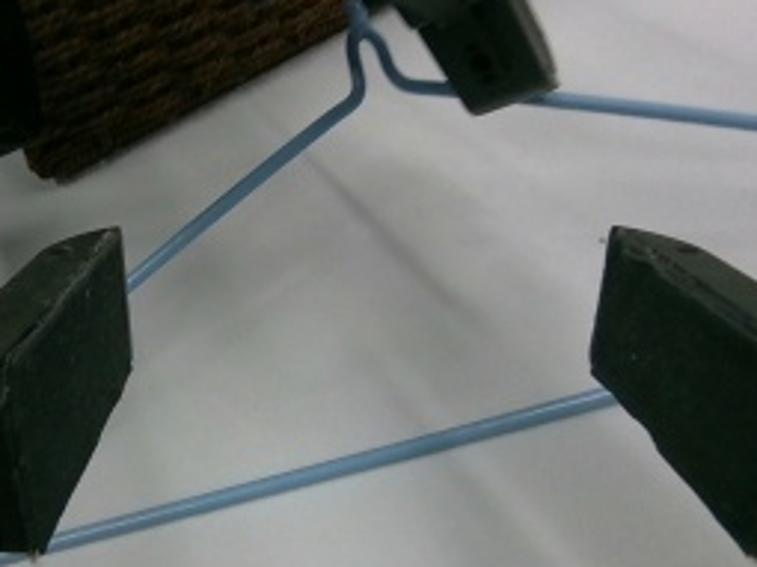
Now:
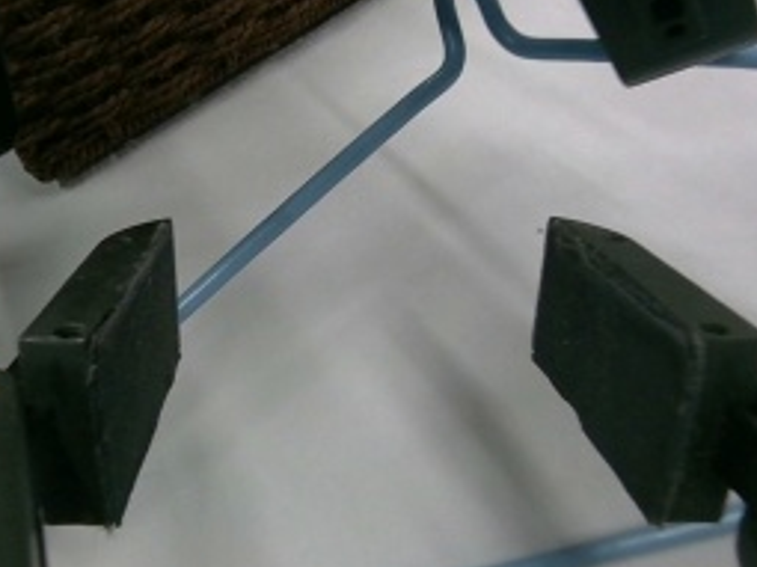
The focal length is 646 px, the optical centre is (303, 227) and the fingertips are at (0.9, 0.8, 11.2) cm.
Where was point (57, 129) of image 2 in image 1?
[59, 136]
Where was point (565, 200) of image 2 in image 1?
[455, 207]
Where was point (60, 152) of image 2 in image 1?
[60, 155]
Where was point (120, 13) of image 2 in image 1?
[118, 45]
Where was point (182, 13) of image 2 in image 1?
[167, 48]
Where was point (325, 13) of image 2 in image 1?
[283, 55]
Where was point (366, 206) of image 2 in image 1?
[300, 205]
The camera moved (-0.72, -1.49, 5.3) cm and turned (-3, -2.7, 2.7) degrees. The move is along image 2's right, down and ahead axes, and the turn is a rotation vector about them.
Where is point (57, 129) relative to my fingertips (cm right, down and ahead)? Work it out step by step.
Match in image 1: (59, 136)
Lens distortion: small
Corrected for the turn = (59, 136) rotated by (3, 2.7, -2.7) degrees = (87, 114)
Parallax in x = 87 - 57 = 30 px
Pixels from centre = 87 - 303 = -216 px
Depth = (focal length · move right - pixels from centre · move ahead) / parallax = (646 · (-0.72) - (-216) · 5.3) / 30 = (-465.12 - (-1144.8)) / 30 = 679.68 / 30 = 22.7 cm
Right of the camera = (x - centre x) · depth / focal length = (57 - 303) · 22.7 / 646 = -8.6 cm
Down from the camera = (y - centre y) · depth / focal length = (129 - 227) · 22.7 / 646 = -3.4 cm
From the fingertips = (right, down, depth) - fingertips = (-8.6, -3.4, 22.7) - (0.9, 0.8, 11.2) = (-9.5, -4.2, 11.5) cm
If I closed now, would that point be between the fingertips? no
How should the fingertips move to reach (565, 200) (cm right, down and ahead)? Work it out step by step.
Match in image 1: (455, 207)
Lens distortion: small
Corrected for the turn = (455, 207) rotated by (3, 2.7, -2.7) degrees = (486, 165)
Parallax in x = 486 - 565 = -79 px
Pixels from centre = 486 - 303 = 183 px
Depth = (focal length · move right - pixels from centre · move ahead) / parallax = (646 · (-0.72) - 183 · 5.3) / (-79) = (-465.12 - 969.9) / (-79) = -1435.02 / (-79) = 18.2 cm
Right of the camera = (x - centre x) · depth / focal length = (565 - 303) · 18.2 / 646 = 7.4 cm
Down from the camera = (y - centre y) · depth / focal length = (200 - 227) · 18.2 / 646 = -0.8 cm
From the fingertips = (right, down, depth) - fingertips = (7.4, -0.8, 18.2) - (0.9, 0.8, 11.2) = (6.5, -1.6, 7.0) cm
If I closed now, would that point be between the fingertips? no
